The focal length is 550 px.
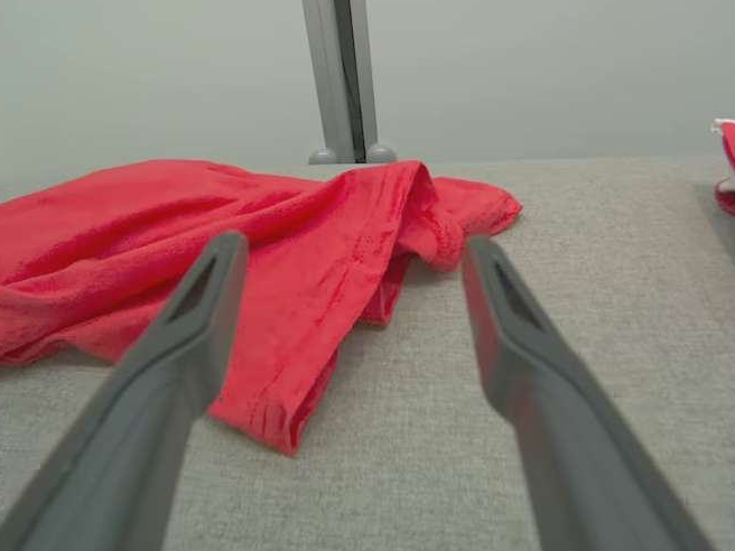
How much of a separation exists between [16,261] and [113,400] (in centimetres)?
22.7

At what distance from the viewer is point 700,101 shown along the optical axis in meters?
0.617

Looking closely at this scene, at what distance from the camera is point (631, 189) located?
0.334m

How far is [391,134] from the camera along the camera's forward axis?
0.693 metres

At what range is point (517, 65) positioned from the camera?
0.619m

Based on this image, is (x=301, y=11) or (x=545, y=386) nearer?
(x=545, y=386)

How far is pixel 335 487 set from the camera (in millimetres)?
189

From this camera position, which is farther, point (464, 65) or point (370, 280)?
point (464, 65)

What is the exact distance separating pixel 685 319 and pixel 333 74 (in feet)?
1.730

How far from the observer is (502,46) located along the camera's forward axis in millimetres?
608

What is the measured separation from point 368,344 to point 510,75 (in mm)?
499

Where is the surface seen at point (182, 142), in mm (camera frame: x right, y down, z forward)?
(-251, -181, 728)

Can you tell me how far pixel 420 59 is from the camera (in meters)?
0.629

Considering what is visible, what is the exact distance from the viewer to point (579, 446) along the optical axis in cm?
7.0

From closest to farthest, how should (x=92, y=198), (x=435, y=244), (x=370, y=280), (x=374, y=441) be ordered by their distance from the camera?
1. (x=374, y=441)
2. (x=370, y=280)
3. (x=435, y=244)
4. (x=92, y=198)

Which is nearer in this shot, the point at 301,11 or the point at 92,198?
the point at 92,198

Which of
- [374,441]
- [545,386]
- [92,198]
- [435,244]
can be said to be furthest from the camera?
[92,198]

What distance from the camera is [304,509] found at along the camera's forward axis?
0.607 feet

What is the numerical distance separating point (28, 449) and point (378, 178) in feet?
0.604

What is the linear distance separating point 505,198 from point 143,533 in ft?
0.879

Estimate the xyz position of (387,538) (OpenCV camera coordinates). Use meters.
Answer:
(0.006, 0.080, 0.176)

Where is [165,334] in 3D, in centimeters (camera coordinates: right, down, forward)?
(-3.0, 0.9, 8.2)

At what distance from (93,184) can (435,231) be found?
8.04 inches
